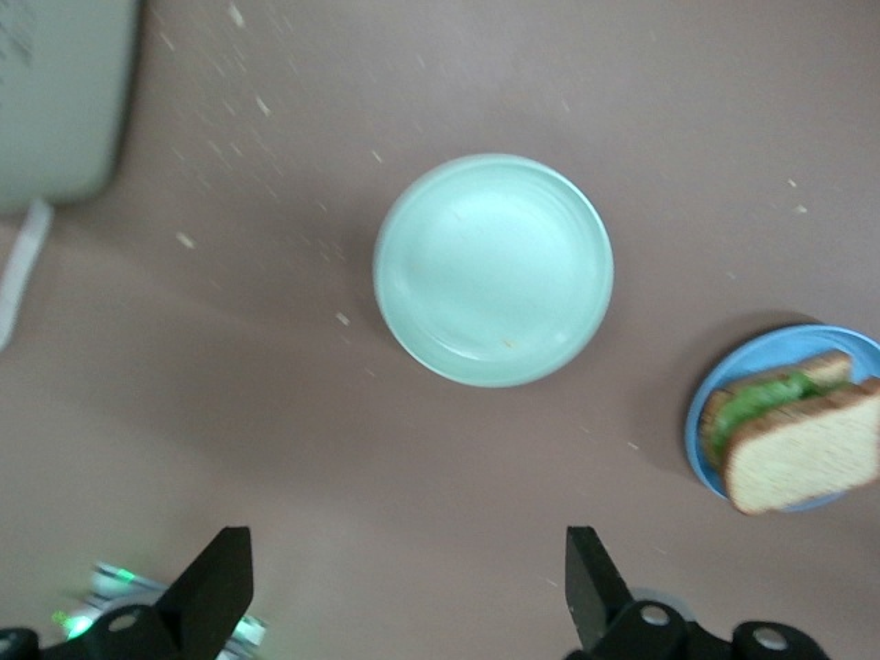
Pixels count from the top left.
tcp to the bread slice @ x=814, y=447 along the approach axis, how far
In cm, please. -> about 29.5 centimetres
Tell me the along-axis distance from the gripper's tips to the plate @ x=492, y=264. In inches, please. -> about 12.3 inches
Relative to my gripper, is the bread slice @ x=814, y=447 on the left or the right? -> right
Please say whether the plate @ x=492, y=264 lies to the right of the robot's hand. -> yes
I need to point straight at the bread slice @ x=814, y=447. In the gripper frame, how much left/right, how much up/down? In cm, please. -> right 33.4 centimetres, then down 6.2 centimetres
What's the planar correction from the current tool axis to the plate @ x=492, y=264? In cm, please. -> right 5.2 centimetres, then up 9.7 centimetres
